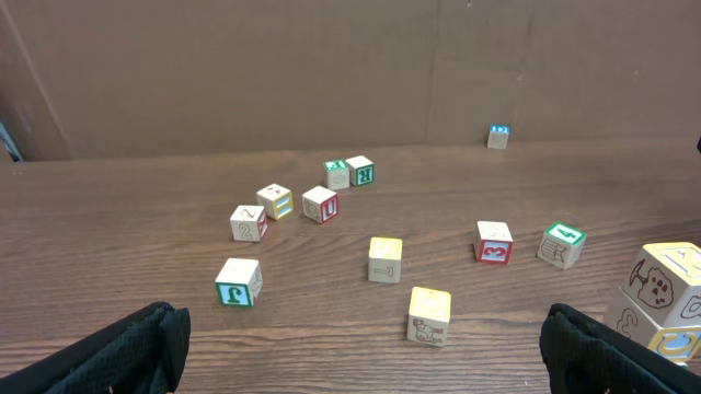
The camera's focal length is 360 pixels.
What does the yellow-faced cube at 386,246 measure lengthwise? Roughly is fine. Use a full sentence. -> Lengthwise, the yellow-faced cube at 386,246 comes in at around 4 centimeters.
